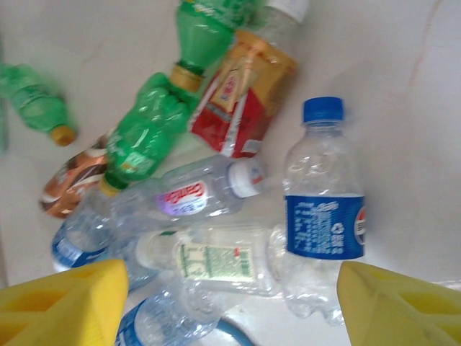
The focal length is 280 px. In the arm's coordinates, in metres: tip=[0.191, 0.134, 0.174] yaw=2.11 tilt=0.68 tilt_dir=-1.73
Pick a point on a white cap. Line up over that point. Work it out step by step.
White cap: at (247, 176)
Spot straight below the gripper: (319, 218)
Error right in the image: about -0.062 m
Error up in the image: about 0.024 m
Image right, in the arm's axes = (cos(yaw), sin(yaw)) = (cos(2.11), sin(2.11)) = (-0.513, 0.858)
Image up, in the arm's axes = (-sin(yaw), cos(yaw)) = (-0.858, -0.513)
Move = error right * image right + error up * image up = -0.062 * (-0.513, 0.858) + 0.024 * (-0.858, -0.513) = (0.011, -0.066) m
Goal = tip + move = (0.191, 0.134) + (0.011, -0.066) = (0.202, 0.068) m
Length of the move = sqrt(0.011^2 + (-0.066)^2) = 0.067 m
Lined up already (within 0.02 m)? 0.067 >= 0.02, so no
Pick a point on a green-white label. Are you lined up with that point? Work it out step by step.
Green-white label: at (202, 262)
Spot straight below the gripper: (319, 218)
Error right in the image: about -0.096 m
Error up in the image: about -0.049 m
Image right, in the arm's axes = (cos(yaw), sin(yaw)) = (cos(2.11), sin(2.11)) = (-0.513, 0.858)
Image up, in the arm's axes = (-sin(yaw), cos(yaw)) = (-0.858, -0.513)
Move = error right * image right + error up * image up = -0.096 * (-0.513, 0.858) + (-0.049) * (-0.858, -0.513) = (0.091, -0.057) m
Goal = tip + move = (0.191, 0.134) + (0.091, -0.057) = (0.282, 0.077) m
Length of the move = sqrt(0.091^2 + (-0.057)^2) = 0.107 m
Lined up (within 0.02 m)? 0.107 >= 0.02, so no
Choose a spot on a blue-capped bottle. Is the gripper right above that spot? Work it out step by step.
Blue-capped bottle: at (322, 184)
Spot straight below the gripper: (319, 218)
Error right in the image: about 0.000 m
Error up in the image: about 0.022 m
Image right, in the arm's axes = (cos(yaw), sin(yaw)) = (cos(2.11), sin(2.11)) = (-0.513, 0.858)
Image up, in the arm's axes = (-sin(yaw), cos(yaw)) = (-0.858, -0.513)
Move = error right * image right + error up * image up = 0.000 * (-0.513, 0.858) + 0.022 * (-0.858, -0.513) = (-0.019, -0.011) m
Goal = tip + move = (0.191, 0.134) + (-0.019, -0.011) = (0.172, 0.123) m
Length of the move = sqrt((-0.019)^2 + (-0.011)^2) = 0.022 m
Lined up (within 0.02 m)? 0.022 >= 0.02, so no
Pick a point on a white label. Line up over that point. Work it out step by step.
White label: at (186, 200)
Spot straight below the gripper: (319, 218)
Error right in the image: about -0.115 m
Error up in the image: about 0.003 m
Image right, in the arm's axes = (cos(yaw), sin(yaw)) = (cos(2.11), sin(2.11)) = (-0.513, 0.858)
Image up, in the arm's axes = (-sin(yaw), cos(yaw)) = (-0.858, -0.513)
Move = error right * image right + error up * image up = -0.115 * (-0.513, 0.858) + 0.003 * (-0.858, -0.513) = (0.056, -0.100) m
Goal = tip + move = (0.191, 0.134) + (0.056, -0.100) = (0.247, 0.034) m
Length of the move = sqrt(0.056^2 + (-0.100)^2) = 0.115 m
Lined up already (within 0.02 m)? 0.115 >= 0.02, so no
